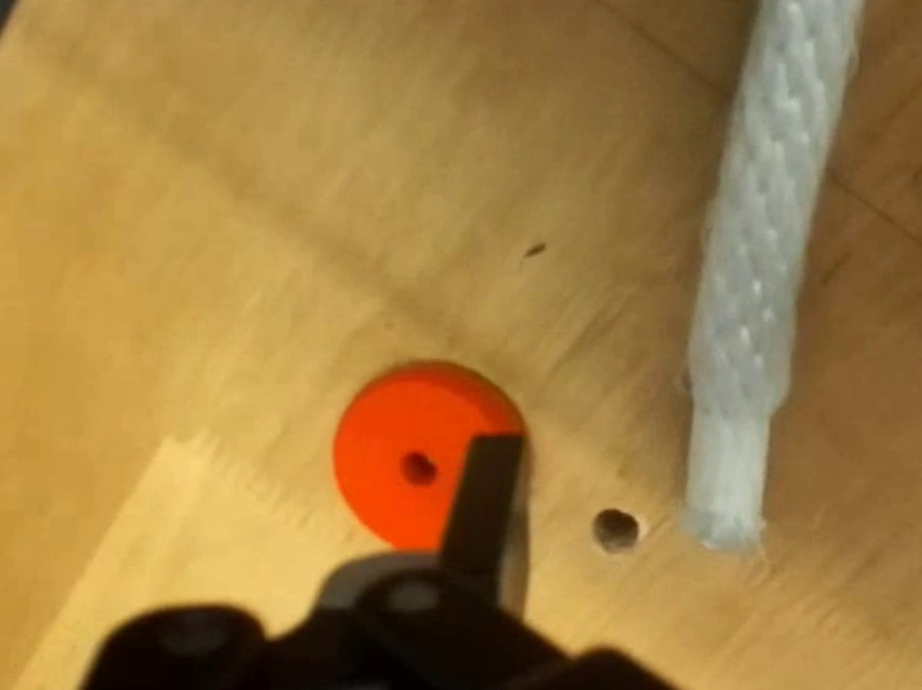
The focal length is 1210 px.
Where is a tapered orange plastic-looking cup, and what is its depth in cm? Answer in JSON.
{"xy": [426, 404], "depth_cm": 23.4}
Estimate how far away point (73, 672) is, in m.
0.280
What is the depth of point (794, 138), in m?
0.204
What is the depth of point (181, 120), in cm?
23.4
